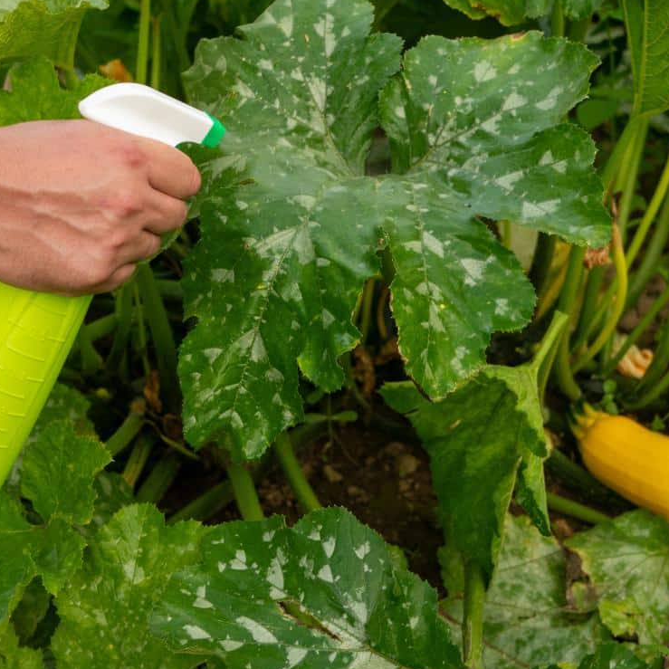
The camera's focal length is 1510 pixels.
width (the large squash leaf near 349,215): 23cm
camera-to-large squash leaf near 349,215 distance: 68cm
